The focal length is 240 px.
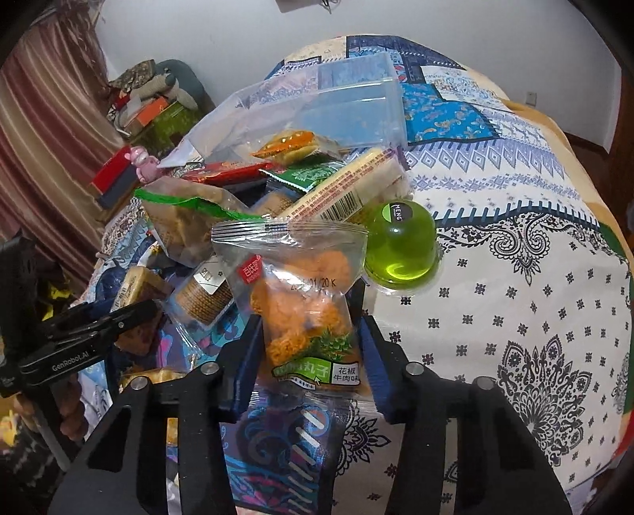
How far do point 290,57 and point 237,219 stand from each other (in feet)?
2.293

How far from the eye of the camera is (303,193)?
14.6 centimetres

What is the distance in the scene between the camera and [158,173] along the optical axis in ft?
2.943

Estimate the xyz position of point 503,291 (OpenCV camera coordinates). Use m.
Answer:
(0.110, 0.016, 0.107)

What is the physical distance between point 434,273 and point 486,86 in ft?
1.645

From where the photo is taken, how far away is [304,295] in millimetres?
107

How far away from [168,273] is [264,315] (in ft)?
0.526

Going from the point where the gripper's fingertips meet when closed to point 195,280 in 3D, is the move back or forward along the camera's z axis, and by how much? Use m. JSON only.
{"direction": "forward", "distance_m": 0.024}

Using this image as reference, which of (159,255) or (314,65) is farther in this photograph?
(314,65)

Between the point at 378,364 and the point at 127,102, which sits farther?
the point at 127,102

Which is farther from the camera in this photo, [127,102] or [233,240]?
[127,102]

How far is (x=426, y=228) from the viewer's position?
120 millimetres

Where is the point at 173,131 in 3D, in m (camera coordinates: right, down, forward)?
(-0.885, -0.853, 1.250)

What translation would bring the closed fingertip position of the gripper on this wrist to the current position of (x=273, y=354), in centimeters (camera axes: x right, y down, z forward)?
(-1.7, 0.3, -3.0)

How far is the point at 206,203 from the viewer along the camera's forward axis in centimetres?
12.6

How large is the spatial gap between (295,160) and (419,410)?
6.60 inches

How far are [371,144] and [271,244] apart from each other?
0.562 ft

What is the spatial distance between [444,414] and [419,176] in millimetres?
183

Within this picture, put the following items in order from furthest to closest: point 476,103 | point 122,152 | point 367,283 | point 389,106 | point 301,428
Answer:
point 122,152 → point 476,103 → point 389,106 → point 367,283 → point 301,428

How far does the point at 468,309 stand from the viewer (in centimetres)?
11.4

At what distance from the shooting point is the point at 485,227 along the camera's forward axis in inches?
5.26

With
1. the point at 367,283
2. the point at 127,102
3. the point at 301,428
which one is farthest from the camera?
the point at 127,102

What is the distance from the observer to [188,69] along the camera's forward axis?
3.726ft

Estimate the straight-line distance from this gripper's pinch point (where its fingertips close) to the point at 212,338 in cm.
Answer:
8.0

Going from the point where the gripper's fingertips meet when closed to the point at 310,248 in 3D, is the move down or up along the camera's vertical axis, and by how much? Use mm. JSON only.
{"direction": "up", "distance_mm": 43}

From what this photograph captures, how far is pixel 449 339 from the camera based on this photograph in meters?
0.110

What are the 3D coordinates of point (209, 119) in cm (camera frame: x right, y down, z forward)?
(-14.3, -20.3, 28.3)
